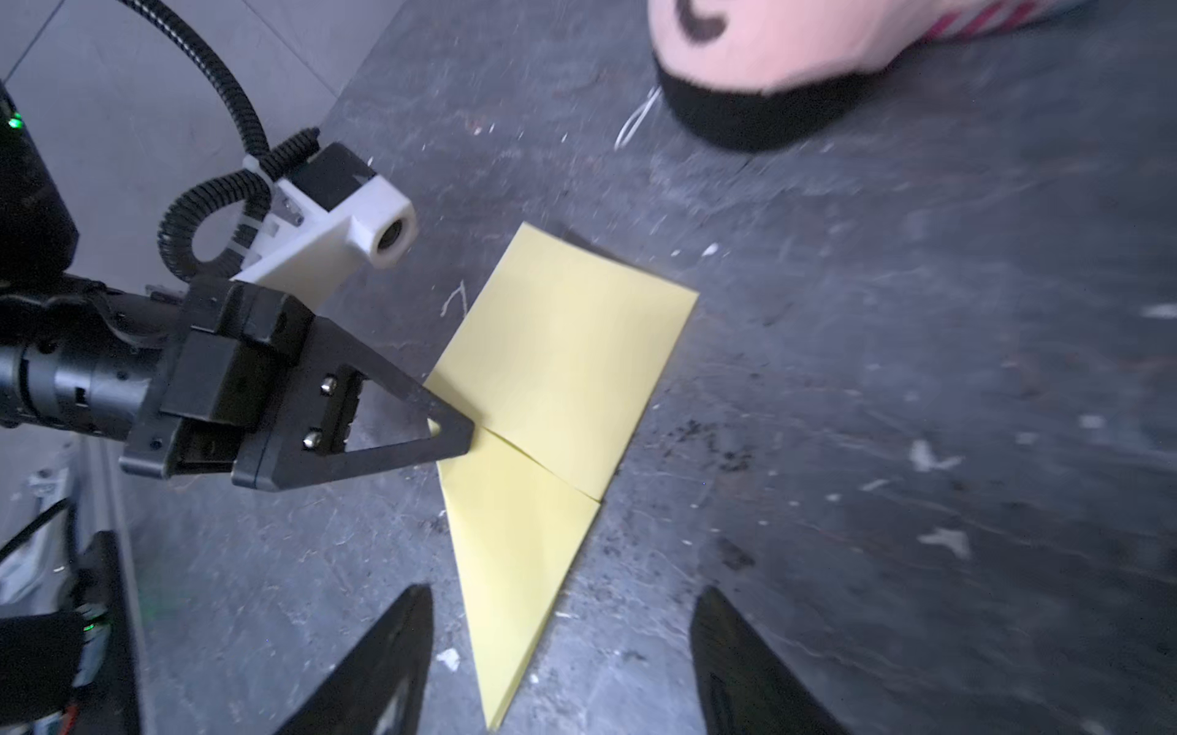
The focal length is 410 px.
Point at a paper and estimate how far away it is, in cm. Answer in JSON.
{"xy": [553, 361], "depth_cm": 20.9}
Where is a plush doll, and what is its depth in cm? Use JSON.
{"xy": [766, 67], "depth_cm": 14.2}
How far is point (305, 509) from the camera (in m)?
0.27
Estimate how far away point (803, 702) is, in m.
0.06
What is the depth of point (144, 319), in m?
0.16
